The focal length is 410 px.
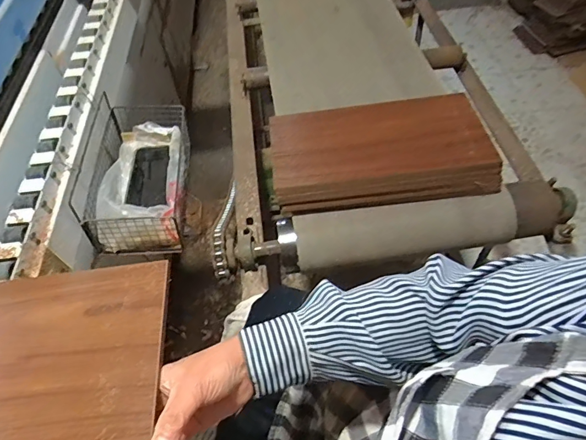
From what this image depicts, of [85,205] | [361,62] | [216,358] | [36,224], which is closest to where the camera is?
[216,358]

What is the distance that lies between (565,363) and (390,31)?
42.12 inches

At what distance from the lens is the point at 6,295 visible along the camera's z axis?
419 mm

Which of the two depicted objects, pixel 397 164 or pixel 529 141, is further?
pixel 529 141

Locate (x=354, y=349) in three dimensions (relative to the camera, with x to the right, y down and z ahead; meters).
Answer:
(0.058, 0.122, 0.388)

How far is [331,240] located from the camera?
2.471 ft

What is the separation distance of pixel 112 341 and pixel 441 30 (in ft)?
4.536

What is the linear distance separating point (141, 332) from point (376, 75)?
0.808 metres

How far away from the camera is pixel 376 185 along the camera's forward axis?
2.365ft

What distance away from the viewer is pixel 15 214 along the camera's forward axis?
50.4 centimetres

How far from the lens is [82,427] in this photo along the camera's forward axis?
0.340m

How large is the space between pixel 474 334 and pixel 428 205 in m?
0.414

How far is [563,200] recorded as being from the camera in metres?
0.784

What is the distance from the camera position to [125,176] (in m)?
0.737

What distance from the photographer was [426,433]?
0.994 ft

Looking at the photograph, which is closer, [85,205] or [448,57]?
[85,205]

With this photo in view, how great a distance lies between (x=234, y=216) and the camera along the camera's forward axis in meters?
0.882

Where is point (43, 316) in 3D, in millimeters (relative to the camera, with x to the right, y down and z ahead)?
(-243, 94, 400)

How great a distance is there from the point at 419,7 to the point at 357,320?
139.0cm

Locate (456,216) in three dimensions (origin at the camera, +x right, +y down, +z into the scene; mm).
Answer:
(300, -6, 753)

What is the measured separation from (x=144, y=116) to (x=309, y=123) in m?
0.315

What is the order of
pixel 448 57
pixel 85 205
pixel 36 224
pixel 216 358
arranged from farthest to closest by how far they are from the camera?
pixel 448 57 > pixel 85 205 > pixel 36 224 > pixel 216 358

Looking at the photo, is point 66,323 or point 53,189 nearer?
point 66,323
